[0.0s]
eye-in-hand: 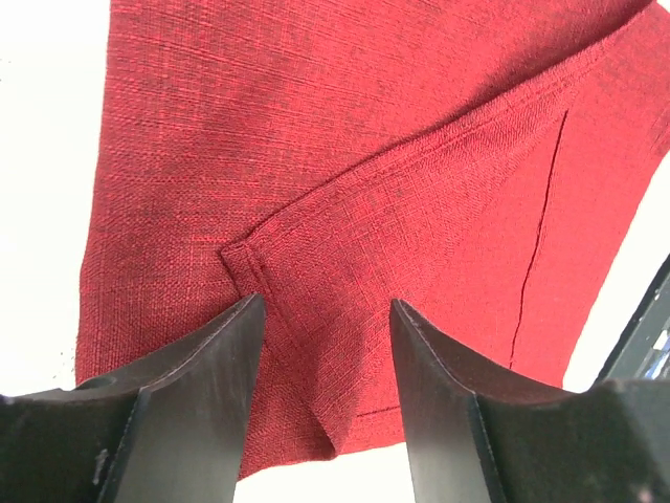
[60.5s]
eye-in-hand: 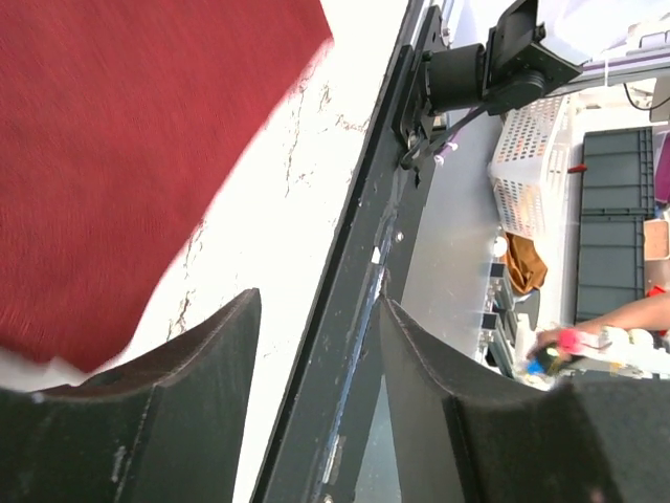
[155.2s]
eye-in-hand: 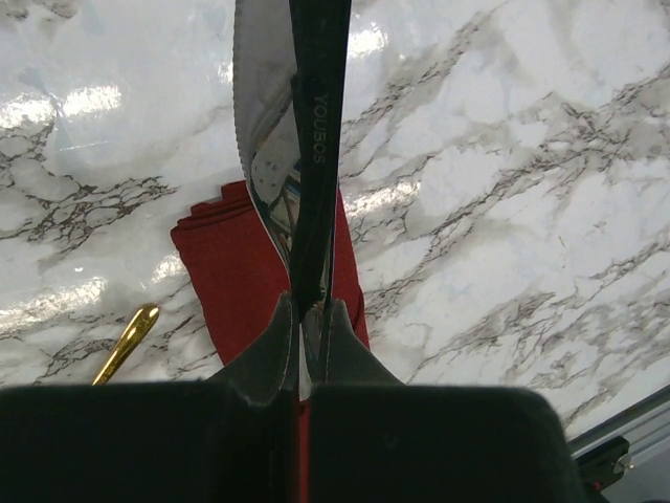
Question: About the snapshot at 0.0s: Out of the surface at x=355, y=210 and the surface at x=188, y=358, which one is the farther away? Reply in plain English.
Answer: Out of the surface at x=355, y=210 and the surface at x=188, y=358, the one further from the camera is the surface at x=355, y=210.

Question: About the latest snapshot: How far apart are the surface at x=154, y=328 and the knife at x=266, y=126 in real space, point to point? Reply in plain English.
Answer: The surface at x=154, y=328 and the knife at x=266, y=126 sit about 6.5 in from each other.

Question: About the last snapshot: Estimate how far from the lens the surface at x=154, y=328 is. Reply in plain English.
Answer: The z-distance from the camera to the surface at x=154, y=328 is 9.0 in.

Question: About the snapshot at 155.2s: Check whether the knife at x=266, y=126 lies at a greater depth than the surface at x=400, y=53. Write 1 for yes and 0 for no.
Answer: 0

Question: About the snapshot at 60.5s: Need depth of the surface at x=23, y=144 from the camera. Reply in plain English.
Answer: The surface at x=23, y=144 has a depth from the camera of 5.4 in.

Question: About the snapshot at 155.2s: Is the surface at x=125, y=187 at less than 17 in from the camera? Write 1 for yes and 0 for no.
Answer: 1

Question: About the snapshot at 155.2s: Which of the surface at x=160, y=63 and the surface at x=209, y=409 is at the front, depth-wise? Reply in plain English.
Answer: When the surface at x=160, y=63 and the surface at x=209, y=409 are compared by distance to the camera, the closer is the surface at x=209, y=409.

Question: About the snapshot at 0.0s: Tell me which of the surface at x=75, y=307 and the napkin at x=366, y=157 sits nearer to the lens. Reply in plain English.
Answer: Of the surface at x=75, y=307 and the napkin at x=366, y=157, the shallower in depth is the surface at x=75, y=307.

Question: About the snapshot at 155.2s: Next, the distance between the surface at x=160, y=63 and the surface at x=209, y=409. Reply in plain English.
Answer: Straight-line distance, the surface at x=160, y=63 to the surface at x=209, y=409: 7.6 in.

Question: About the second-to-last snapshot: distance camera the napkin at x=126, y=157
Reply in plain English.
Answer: The photo places the napkin at x=126, y=157 at a depth of 6.6 in.

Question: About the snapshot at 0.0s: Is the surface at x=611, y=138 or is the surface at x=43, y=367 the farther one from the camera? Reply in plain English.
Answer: Between the surface at x=43, y=367 and the surface at x=611, y=138, the one that lies farther from the camera is the surface at x=611, y=138.

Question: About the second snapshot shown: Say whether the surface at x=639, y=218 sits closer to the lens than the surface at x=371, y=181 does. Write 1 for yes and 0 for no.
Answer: 0

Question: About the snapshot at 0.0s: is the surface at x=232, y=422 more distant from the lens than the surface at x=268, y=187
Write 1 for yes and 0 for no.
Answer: 0

